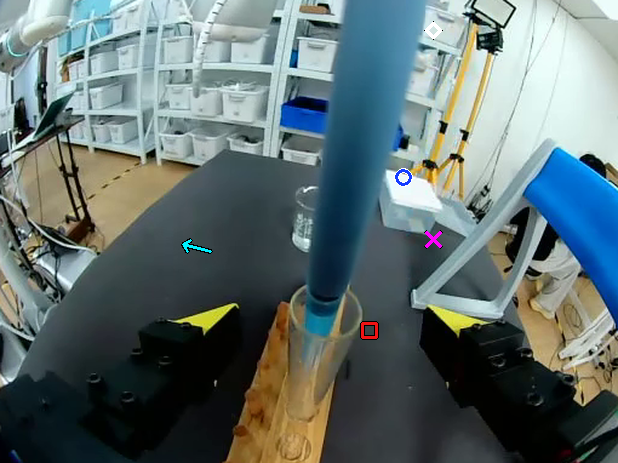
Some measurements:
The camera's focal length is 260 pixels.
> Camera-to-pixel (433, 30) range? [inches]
about 43.7 inches
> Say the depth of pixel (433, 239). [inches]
about 18.2 inches
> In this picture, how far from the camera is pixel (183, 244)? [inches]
about 14.3 inches
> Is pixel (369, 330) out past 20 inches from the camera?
no
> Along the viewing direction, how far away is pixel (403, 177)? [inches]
about 20.3 inches
